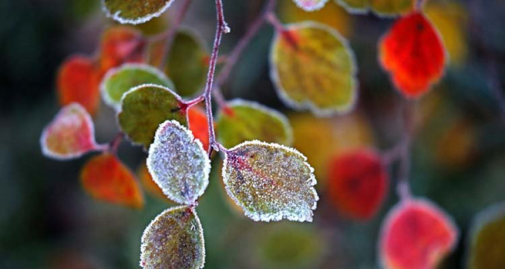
What would you say the width of the red-tinged leaf at pixel column 412, row 55 is?
0.019 meters.

Need depth of the red-tinged leaf at pixel column 412, row 55 from the camera.
0.262 meters.

